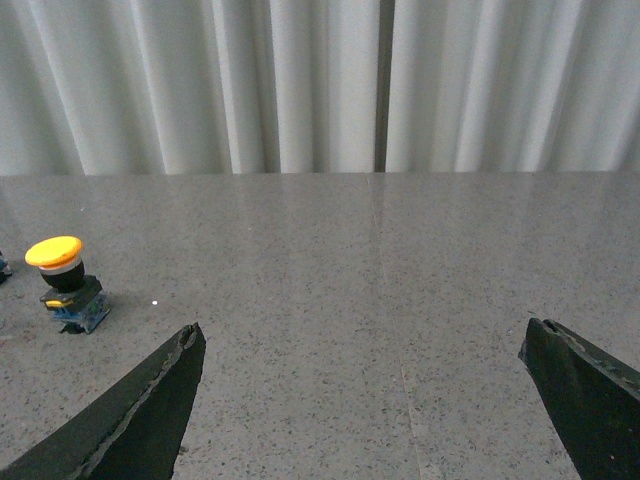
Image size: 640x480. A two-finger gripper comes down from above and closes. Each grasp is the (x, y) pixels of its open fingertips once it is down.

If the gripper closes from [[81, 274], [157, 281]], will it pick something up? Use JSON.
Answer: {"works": false, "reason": "finger_hits_object"}

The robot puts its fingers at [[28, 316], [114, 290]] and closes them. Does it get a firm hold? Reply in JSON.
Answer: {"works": false, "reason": "misses"}

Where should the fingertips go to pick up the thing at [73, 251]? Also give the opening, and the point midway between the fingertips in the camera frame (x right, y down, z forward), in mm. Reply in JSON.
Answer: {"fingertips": [[23, 294], [105, 267]], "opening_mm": 60, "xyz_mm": [-204, 29, 317]}

